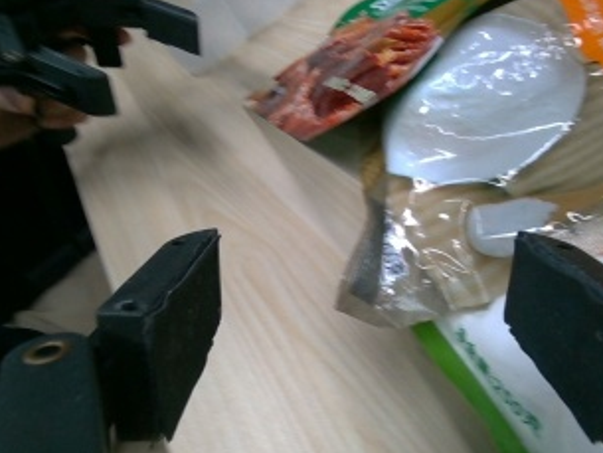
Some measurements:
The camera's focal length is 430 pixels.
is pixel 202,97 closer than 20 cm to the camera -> no
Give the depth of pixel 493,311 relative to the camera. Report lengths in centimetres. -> approx. 12.8 cm
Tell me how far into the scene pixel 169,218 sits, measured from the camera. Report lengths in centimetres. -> approx. 27.2 cm
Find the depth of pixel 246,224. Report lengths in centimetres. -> approx. 23.8 cm
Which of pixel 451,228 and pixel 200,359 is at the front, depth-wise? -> pixel 200,359
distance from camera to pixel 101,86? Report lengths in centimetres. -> approx. 21.0 cm
